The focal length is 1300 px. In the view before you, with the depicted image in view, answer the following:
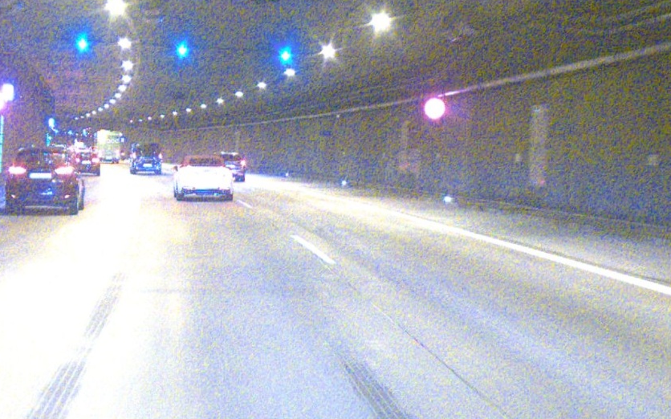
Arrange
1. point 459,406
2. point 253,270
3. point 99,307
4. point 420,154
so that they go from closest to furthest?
1. point 459,406
2. point 99,307
3. point 253,270
4. point 420,154

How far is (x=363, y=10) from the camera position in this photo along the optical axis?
3697cm

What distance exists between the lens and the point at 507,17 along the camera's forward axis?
1499 inches

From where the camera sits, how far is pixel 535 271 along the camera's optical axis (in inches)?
697

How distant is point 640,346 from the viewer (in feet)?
35.7

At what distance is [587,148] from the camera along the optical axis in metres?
31.0

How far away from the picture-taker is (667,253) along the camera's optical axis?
70.9 ft

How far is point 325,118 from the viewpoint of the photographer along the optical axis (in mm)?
73361

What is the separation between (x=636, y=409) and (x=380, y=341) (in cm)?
307

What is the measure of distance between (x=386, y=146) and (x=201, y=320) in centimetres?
4473

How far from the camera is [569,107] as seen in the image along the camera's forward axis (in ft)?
106

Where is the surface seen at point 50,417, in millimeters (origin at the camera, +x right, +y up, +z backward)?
(-1646, -1144, -7457)

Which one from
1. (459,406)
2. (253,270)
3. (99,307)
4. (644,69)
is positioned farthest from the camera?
(644,69)

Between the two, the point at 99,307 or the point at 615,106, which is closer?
the point at 99,307

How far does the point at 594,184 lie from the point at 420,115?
20044 millimetres

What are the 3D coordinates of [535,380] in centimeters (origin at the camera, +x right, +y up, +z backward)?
(136, -111, -901)

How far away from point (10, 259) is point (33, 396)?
34.5ft

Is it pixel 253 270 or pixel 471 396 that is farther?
pixel 253 270

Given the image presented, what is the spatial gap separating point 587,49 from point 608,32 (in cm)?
354

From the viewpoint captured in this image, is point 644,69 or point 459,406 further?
point 644,69

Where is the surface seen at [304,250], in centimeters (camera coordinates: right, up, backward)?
(-50, -61, -2077)

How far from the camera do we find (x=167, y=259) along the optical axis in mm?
18672

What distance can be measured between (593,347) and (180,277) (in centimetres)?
659
